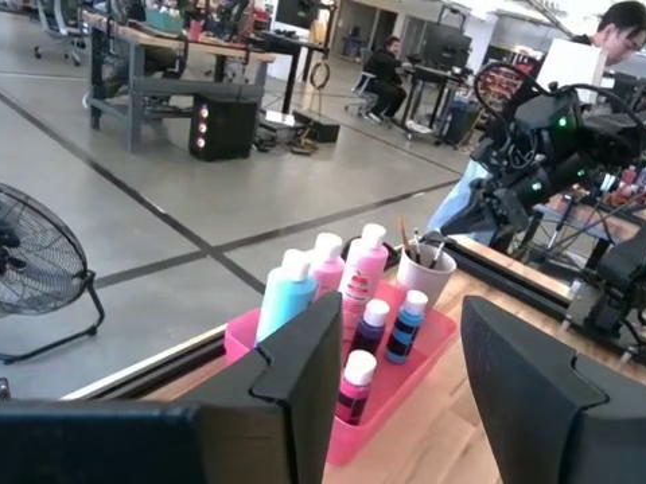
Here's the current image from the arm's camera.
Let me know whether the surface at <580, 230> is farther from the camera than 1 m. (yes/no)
yes
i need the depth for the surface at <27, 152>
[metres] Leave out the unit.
3.05
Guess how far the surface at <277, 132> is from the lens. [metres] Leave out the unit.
4.51
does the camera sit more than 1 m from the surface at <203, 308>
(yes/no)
yes
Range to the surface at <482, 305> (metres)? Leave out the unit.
0.09
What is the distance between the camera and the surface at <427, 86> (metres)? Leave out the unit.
5.51
